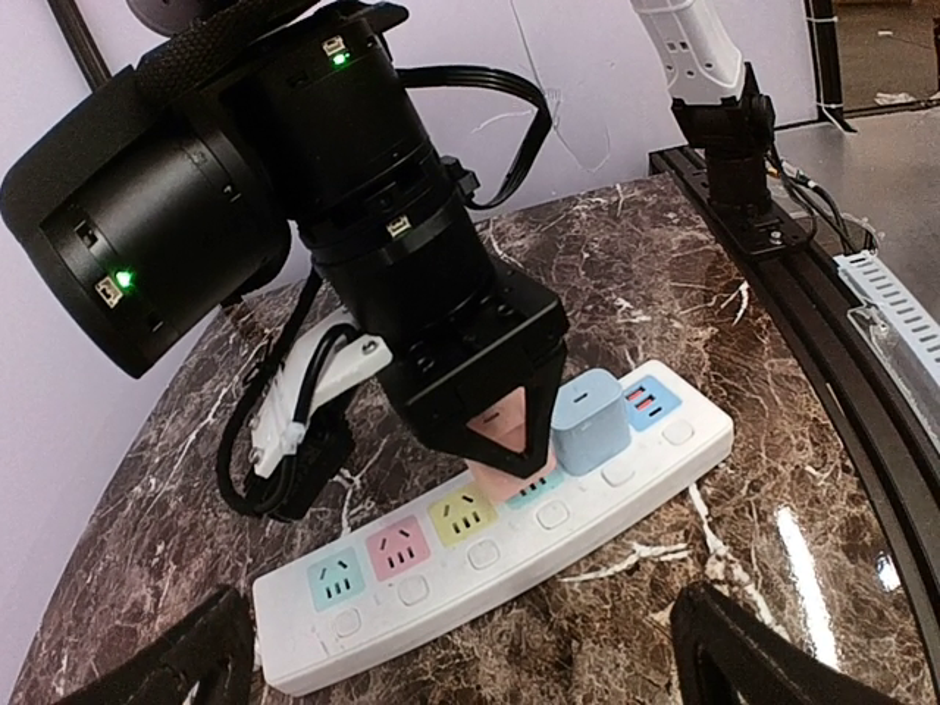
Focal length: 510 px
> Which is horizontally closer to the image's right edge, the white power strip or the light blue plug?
the light blue plug
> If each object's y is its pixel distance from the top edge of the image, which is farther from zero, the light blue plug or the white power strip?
the white power strip
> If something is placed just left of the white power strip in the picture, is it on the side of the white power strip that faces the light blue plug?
no
